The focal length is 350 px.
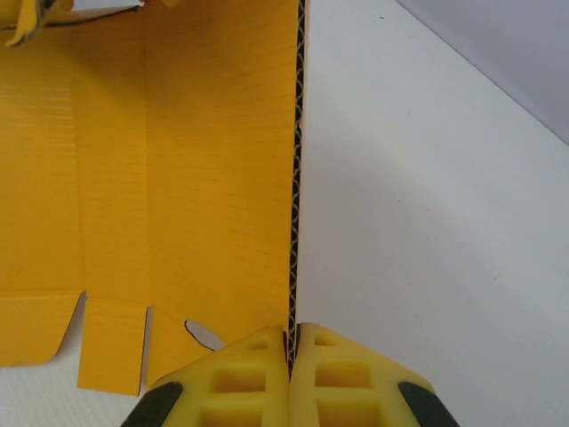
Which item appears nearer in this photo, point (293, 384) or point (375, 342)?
point (293, 384)

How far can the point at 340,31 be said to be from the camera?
40.4 centimetres

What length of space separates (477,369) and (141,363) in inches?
8.63

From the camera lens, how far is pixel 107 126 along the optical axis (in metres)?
0.154

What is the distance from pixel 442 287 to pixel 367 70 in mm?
244

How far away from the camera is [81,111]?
0.155 metres

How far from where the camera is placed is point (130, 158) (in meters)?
0.155

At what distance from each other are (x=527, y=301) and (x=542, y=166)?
0.562 feet

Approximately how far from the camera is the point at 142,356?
17.5 cm

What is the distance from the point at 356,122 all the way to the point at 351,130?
0.041 feet

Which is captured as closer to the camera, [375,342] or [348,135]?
[375,342]

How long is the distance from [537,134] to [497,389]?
0.301 metres

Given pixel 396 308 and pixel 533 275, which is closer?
pixel 396 308

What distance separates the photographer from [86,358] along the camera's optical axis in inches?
6.93

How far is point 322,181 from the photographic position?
0.947 ft

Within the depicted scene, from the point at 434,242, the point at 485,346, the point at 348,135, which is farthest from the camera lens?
the point at 348,135

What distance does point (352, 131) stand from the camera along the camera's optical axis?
0.327 meters

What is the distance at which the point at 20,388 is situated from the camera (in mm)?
176

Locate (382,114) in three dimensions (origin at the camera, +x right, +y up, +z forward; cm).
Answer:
(9.7, 9.9, 34.9)

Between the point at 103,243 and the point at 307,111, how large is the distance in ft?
0.726

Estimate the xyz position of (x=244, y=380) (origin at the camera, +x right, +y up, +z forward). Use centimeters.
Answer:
(-0.8, -3.3, 6.9)

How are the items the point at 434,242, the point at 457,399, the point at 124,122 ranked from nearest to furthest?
the point at 124,122 < the point at 457,399 < the point at 434,242

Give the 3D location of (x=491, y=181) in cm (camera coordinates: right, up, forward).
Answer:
(20.1, 3.1, 33.8)
